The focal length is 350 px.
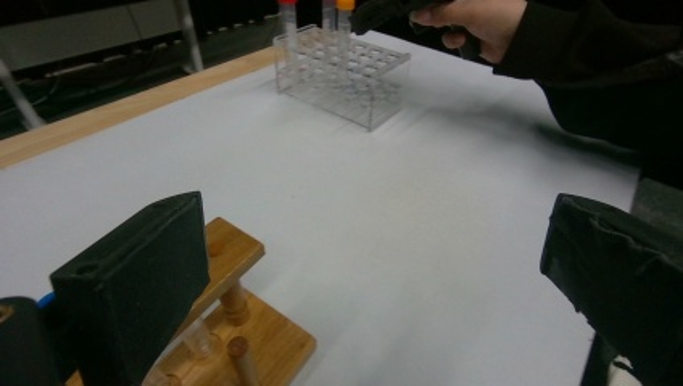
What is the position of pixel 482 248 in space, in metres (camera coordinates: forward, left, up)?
(0.297, -0.120, -0.047)

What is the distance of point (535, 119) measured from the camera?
0.457 meters

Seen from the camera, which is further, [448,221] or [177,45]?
[177,45]

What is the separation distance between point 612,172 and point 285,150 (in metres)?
0.361

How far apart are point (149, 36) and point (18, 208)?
162.9 centimetres

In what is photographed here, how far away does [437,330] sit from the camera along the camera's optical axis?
0.792ft

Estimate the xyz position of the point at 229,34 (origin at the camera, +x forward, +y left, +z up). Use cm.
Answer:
(235.0, 75.7, 107.5)

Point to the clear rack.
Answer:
[347, 73]

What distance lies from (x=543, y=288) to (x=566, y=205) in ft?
0.755

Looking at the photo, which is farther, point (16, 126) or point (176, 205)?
point (16, 126)

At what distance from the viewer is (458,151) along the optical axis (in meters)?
0.399

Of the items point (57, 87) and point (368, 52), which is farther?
point (57, 87)

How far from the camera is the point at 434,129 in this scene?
431 millimetres

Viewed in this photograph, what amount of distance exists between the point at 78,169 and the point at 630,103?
54.7 cm

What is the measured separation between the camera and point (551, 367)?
8.88 inches

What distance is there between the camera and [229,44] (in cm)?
222.7

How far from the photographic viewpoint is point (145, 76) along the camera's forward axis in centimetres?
183.9

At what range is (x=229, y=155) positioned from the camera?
379 millimetres
